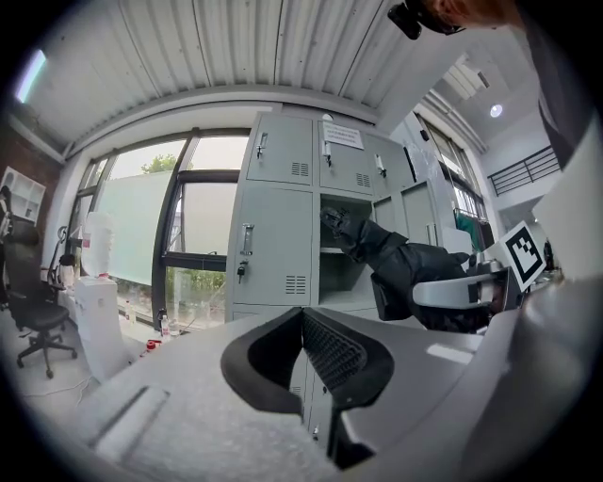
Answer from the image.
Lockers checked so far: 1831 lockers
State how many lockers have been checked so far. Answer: 1831 lockers
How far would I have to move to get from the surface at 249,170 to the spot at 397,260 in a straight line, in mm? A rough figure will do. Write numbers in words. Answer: Five hundred seventy-one millimetres.
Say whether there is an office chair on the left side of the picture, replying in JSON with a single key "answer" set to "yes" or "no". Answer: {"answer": "yes"}
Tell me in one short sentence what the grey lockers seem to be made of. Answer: The lockers seem to be made of painted metal.
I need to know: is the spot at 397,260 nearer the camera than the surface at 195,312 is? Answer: Yes.
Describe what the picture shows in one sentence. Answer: A fisheye view shows a room with grey lockers, one of them open with a dark robotic-looking arm or sleeve in front of it, large windows and a black office chair on the left, and a black gripper in the foreground.
